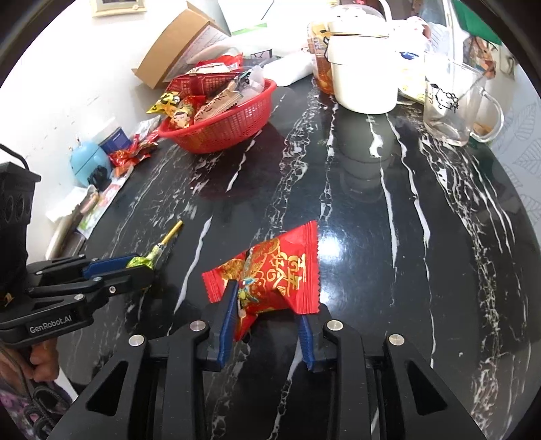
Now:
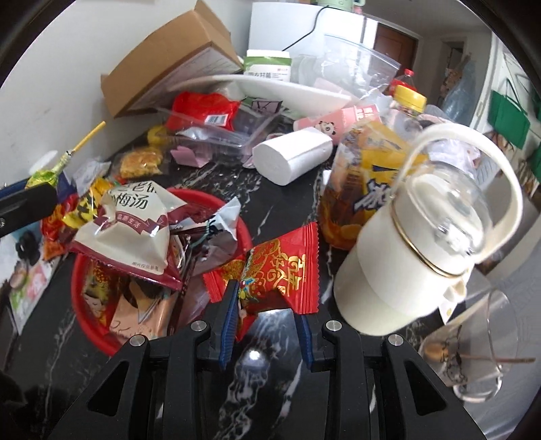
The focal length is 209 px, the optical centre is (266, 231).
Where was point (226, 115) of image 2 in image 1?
[235, 63]
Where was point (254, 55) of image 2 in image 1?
[238, 28]
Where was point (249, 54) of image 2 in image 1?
[234, 30]
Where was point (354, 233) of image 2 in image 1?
hidden
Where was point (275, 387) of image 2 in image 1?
[317, 143]
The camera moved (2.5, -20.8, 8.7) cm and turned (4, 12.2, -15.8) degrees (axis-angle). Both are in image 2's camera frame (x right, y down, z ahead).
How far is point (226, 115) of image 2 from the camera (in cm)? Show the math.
Same point in image 1: (235, 63)
Lens distortion: too large to triangulate
Depth: about 33.0 cm
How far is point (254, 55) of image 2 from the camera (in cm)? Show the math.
Same point in image 1: (238, 28)
Lens distortion: too large to triangulate
Depth: about 40.4 cm
